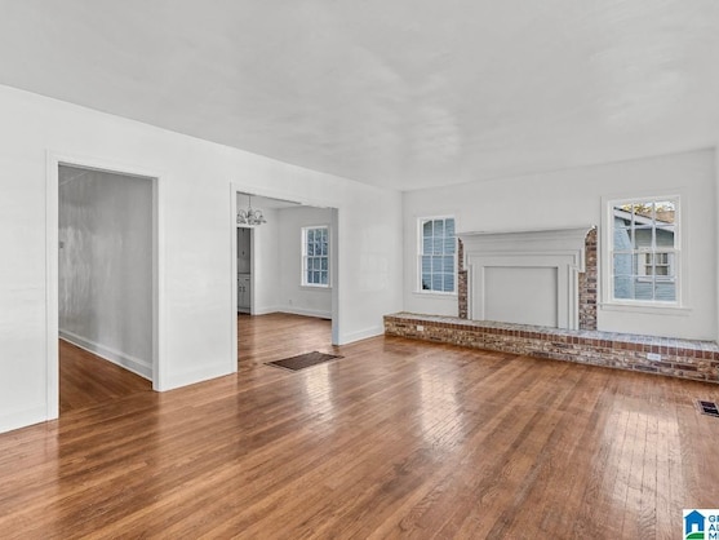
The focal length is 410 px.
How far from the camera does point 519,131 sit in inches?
166

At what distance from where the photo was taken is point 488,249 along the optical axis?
6.62 meters

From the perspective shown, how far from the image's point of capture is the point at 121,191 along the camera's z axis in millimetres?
4834

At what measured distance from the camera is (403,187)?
7291mm

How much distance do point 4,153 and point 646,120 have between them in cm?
548

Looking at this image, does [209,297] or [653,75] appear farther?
[209,297]

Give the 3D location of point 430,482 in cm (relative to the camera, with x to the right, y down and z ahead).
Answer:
(41, 123, 239)

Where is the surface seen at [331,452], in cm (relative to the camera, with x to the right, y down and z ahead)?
(-19, 123, 276)

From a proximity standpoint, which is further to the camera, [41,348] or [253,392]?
[253,392]

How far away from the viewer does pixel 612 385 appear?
436 centimetres

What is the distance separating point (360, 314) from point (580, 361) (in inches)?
126

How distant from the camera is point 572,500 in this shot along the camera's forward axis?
2.23 m

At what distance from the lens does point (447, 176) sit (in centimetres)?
634

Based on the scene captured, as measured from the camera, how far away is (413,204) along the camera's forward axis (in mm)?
7589

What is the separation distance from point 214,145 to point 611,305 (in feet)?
18.0

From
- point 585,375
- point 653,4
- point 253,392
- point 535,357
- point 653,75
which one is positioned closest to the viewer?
point 653,4

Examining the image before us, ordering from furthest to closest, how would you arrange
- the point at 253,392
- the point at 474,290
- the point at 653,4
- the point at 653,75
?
the point at 474,290
the point at 253,392
the point at 653,75
the point at 653,4

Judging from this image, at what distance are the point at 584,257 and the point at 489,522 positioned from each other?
15.5ft

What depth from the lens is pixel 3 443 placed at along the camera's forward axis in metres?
2.82

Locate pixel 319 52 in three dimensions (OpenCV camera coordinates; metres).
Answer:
(-0.26, -1.38, 2.59)

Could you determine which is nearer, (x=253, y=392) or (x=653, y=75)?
(x=653, y=75)

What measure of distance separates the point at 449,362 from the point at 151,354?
11.6 feet

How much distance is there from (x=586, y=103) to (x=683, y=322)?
3394 millimetres
